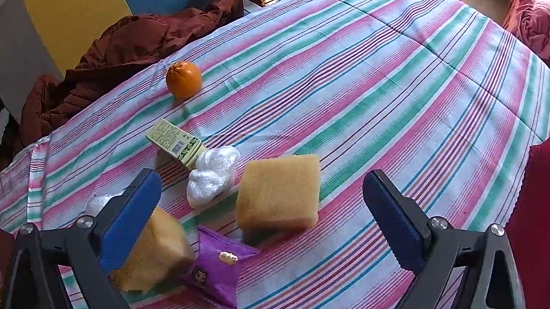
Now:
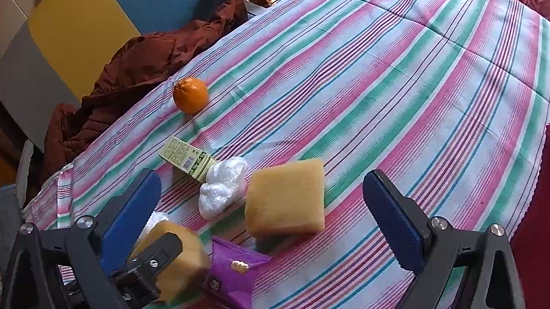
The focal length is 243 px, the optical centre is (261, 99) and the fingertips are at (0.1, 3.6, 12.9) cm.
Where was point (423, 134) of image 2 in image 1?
[412, 143]
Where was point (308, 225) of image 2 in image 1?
[301, 220]
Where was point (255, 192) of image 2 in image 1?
[249, 183]
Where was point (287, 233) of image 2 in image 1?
[277, 227]
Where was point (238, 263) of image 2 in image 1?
[227, 255]
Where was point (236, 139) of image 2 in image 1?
[228, 129]
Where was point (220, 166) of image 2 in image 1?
[213, 153]
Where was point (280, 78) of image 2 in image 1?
[276, 74]
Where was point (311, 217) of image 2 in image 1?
[304, 212]
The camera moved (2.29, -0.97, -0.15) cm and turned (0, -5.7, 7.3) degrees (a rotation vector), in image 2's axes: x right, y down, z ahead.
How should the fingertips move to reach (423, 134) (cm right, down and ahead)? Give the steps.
Same point in image 1: (412, 143)
Lens distortion: large, but it mostly cancels out here
With the camera's turn undone = (412, 143) rotated by (0, 5.7, -7.3) degrees = (453, 124)
Disparity in x = 453 - 423 = 30 px
Pixels from centre = 453 - 261 = 192 px
Depth = (focal length * move right - pixels from centre * move ahead) / disparity = (243 * 2.29 - 192 * (-0.15)) / 30 = (556.47 - (-28.8)) / 30 = 585.27 / 30 = 19.5 cm
Right of the camera: about 15.6 cm
Down from the camera: about 3.3 cm
From the fingertips = (right, down, depth) - fingertips = (15.6, 3.3, 19.5) - (0.1, 3.6, 12.9) = (15.5, -0.3, 6.6) cm
Would the fingertips close on that exact spot? no
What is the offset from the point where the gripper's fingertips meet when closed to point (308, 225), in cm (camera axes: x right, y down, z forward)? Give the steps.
Same point in image 1: (301, 220)
Lens distortion: large, but it mostly cancels out here
With the camera's turn undone = (301, 220) rotated by (0, 5.7, -7.3) degrees = (342, 215)
Disparity in x = 342 - 308 = 34 px
Pixels from centre = 342 - 261 = 81 px
Depth = (focal length * move right - pixels from centre * move ahead) / disparity = (243 * 2.29 - 81 * (-0.15)) / 34 = (556.47 - (-12.15)) / 34 = 568.62 / 34 = 16.7 cm
Right of the camera: about 3.7 cm
Down from the camera: about 9.7 cm
From the fingertips = (right, down, depth) - fingertips = (3.7, 9.7, 16.7) - (0.1, 3.6, 12.9) = (3.6, 6.1, 3.8) cm
Would the fingertips close on that exact spot? no
